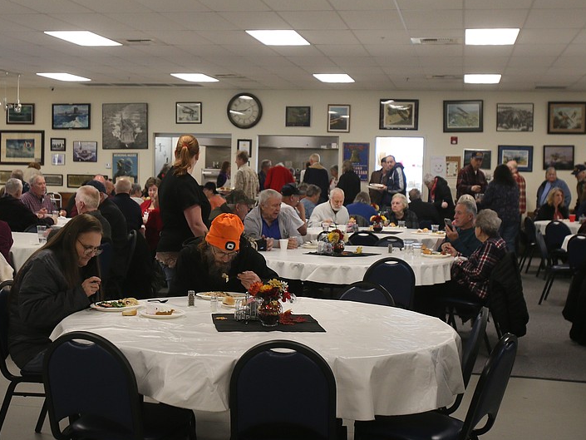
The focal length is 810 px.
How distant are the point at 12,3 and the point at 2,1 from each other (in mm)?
140

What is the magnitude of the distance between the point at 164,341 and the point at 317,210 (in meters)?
7.01

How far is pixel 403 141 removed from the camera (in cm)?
1656

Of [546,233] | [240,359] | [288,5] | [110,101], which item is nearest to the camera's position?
[240,359]

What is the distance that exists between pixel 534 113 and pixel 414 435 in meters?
13.6

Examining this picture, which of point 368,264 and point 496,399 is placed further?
point 368,264

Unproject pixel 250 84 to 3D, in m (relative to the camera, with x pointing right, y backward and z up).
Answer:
(-0.83, -15.76, 2.63)

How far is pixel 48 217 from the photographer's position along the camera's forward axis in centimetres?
931

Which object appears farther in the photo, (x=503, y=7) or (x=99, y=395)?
(x=503, y=7)

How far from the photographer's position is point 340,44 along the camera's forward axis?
34.9 ft

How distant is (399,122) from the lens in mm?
16451

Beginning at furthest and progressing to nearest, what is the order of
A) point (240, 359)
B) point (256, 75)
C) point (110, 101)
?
point (110, 101)
point (256, 75)
point (240, 359)

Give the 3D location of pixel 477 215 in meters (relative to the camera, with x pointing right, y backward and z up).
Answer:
(1.62, -7.14, 0.04)

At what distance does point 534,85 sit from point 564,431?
10846 mm

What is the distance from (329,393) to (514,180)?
31.0 feet

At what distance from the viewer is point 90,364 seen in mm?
3288

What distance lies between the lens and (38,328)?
4162 mm

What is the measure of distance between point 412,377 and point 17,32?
27.6 ft

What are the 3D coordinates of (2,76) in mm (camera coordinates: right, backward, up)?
(-5477, -15187, 2715)

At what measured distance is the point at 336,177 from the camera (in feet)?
51.1

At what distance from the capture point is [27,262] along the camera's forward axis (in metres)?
4.20

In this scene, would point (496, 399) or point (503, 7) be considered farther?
point (503, 7)

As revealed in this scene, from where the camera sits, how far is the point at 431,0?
308 inches
